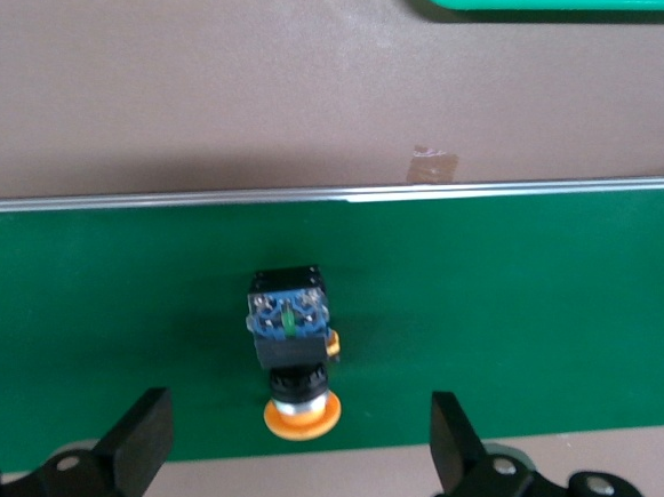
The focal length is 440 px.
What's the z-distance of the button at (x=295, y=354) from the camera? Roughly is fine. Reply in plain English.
That's 19 centimetres.
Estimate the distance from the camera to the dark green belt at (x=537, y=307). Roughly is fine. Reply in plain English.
Its depth is about 23 centimetres.
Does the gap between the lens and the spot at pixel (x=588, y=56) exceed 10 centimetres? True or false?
true
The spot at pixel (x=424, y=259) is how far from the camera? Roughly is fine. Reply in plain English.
About 22 centimetres from the camera.
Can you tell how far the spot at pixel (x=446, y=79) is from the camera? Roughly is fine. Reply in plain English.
I'd estimate 26 centimetres.
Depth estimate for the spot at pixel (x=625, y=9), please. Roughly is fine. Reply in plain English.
Maybe 24 centimetres.
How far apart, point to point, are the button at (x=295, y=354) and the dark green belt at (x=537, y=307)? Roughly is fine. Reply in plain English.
About 13 centimetres.
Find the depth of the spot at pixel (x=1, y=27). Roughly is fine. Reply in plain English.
Around 24 centimetres.
